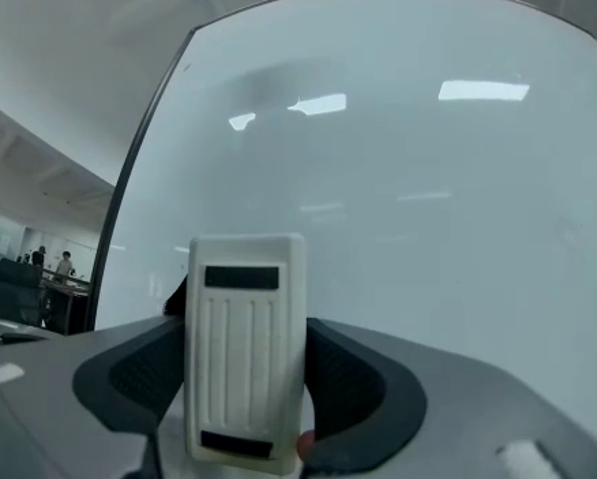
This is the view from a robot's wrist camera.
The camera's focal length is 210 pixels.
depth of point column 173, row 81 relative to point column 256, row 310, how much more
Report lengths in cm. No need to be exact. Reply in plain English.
The gap is 18 cm.
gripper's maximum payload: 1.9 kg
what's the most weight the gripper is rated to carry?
1.9 kg
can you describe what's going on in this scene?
a gripper with dark pads is holding a white rectangular object with ridges and two black strips in front of a big glossy white board. bright lights are reflecting off the board, and a fingertip shows near the bottom of the object. off to the left there's a room with a couple of people in the distance.
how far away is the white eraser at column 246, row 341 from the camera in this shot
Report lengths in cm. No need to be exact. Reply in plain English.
It's about 7 cm away.
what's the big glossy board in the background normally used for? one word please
writing
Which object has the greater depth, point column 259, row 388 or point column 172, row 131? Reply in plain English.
Point column 172, row 131, I'd say.
